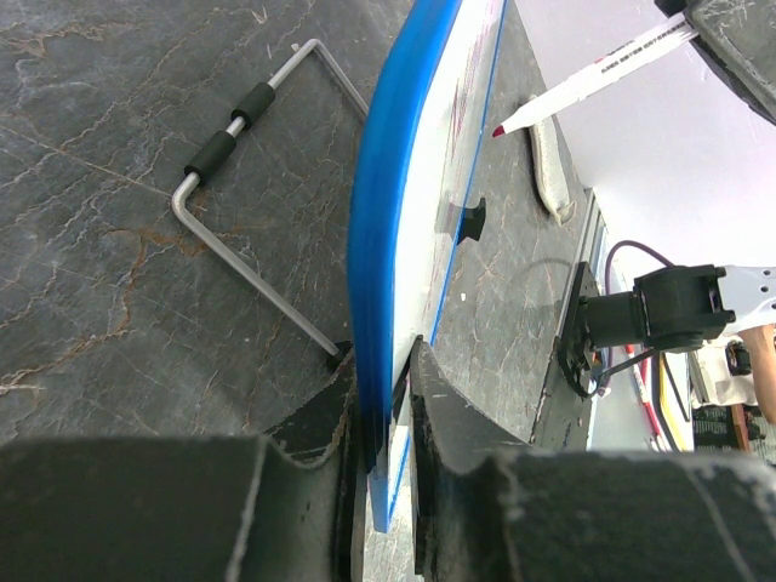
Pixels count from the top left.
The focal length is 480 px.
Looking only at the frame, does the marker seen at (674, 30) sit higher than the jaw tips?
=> Yes
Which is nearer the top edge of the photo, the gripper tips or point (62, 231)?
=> Point (62, 231)
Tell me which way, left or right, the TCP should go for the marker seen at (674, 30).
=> right
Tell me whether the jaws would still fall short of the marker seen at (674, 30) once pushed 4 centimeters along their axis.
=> Yes
